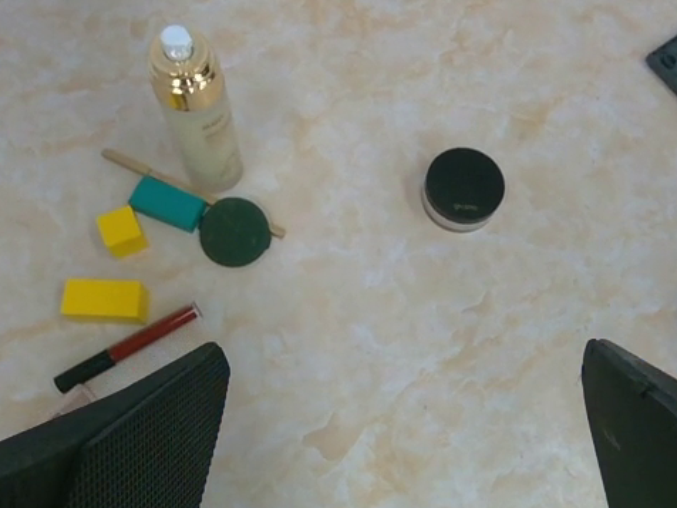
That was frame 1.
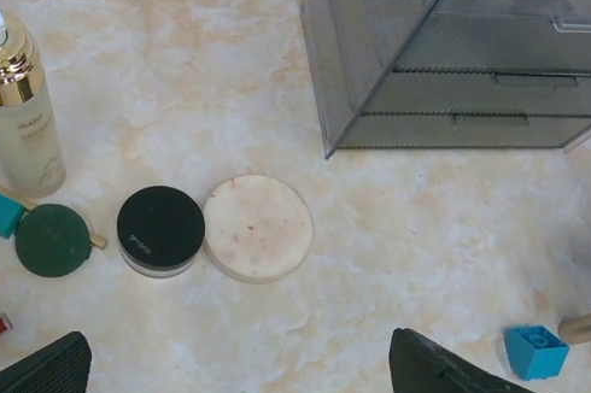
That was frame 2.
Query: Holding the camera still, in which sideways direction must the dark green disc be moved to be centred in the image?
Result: right
